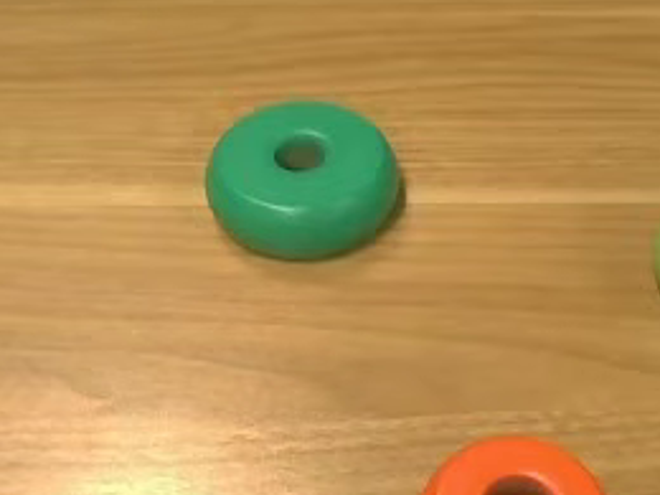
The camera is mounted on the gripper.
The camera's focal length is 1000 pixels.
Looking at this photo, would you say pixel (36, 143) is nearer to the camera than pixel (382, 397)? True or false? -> False
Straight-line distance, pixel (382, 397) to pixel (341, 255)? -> It's about 2 inches.
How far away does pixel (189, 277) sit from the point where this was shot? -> I'd estimate 11 inches.
